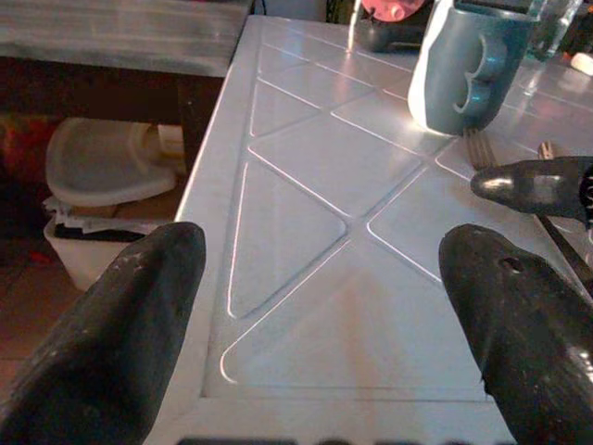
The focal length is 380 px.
Prompt: Guess how far the surface at (160, 374) is from the lens. Answer in centimeters. Leave out the unit.
Response: 7

Prompt: Guess how far the surface at (214, 116) is from the lens. Answer in centimeters. Leave out the unit.
Response: 28

Prompt: Guess how far the surface at (318, 44) is from the lens. Answer in centimeters. Leave out the unit.
Response: 50

